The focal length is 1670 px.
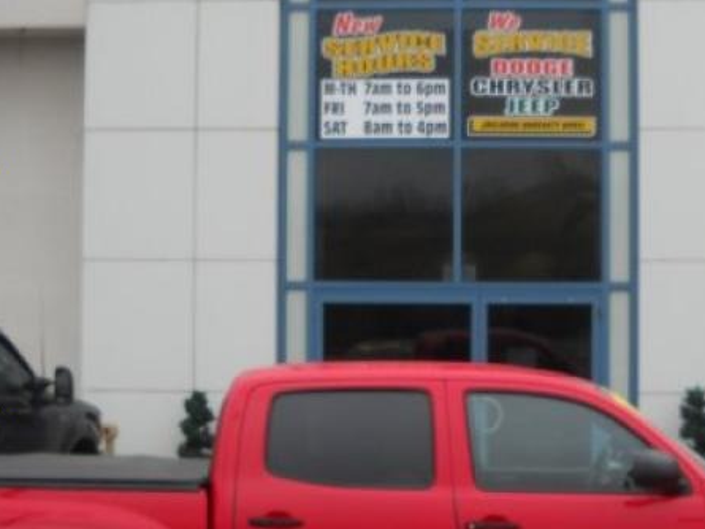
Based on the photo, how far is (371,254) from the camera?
17551 mm

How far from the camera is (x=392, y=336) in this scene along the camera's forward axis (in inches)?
692

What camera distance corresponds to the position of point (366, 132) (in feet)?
57.6

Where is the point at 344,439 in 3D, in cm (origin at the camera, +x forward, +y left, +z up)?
(770, 3, -80)

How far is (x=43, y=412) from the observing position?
529 inches

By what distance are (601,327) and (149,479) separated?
1013 centimetres

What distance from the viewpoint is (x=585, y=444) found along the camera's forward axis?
7.66 meters

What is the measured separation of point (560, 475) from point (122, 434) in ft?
34.8

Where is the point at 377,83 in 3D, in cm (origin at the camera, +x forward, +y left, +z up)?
(1758, -27, 191)

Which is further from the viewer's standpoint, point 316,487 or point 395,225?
point 395,225

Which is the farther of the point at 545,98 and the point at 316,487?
the point at 545,98

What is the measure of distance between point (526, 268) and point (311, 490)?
10.1 metres

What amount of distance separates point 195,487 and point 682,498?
220cm

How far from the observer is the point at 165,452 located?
57.7 ft

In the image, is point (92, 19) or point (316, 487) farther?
point (92, 19)

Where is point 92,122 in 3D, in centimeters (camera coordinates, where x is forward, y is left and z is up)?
(1775, 272, 149)

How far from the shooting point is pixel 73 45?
1915cm

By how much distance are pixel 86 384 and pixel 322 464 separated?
1043 cm

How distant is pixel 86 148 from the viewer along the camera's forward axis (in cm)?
1774

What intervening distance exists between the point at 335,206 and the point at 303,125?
91 cm

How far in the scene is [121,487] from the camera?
770cm
